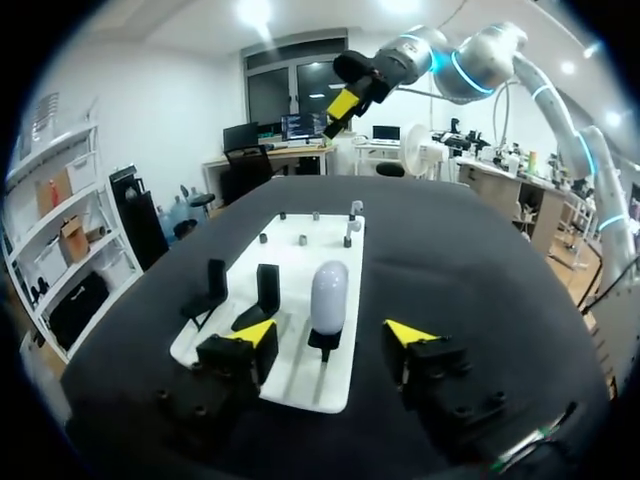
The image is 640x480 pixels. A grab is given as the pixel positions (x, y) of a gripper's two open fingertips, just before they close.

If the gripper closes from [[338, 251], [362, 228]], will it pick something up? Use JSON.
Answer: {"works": true}

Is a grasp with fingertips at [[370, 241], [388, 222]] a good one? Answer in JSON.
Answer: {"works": false, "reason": "misses"}

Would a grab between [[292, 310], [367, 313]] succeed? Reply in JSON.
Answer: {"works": true}

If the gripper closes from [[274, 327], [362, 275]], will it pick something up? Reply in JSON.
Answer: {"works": true}

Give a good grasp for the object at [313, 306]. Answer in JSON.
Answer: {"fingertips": [[297, 310], [362, 315]]}

